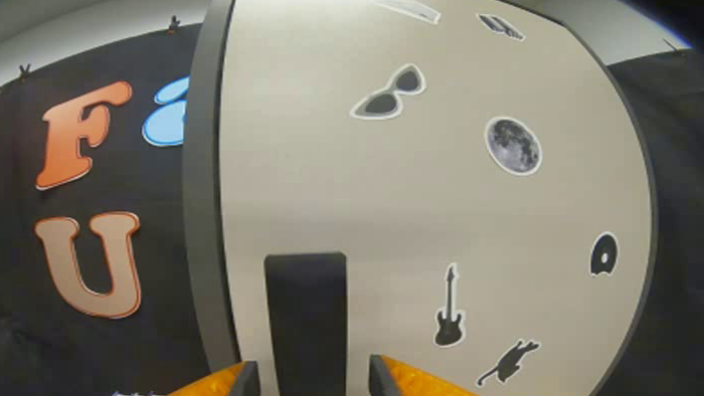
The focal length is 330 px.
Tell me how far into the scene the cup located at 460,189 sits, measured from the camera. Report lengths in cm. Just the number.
cup not found
Please tell me the depth of the guitar as seen from the camera. Report lengths in cm. Just the number.
17.1
Guess how far the round moon is from the lens. Report lengths in cm. Just the number.
18.4
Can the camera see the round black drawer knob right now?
no
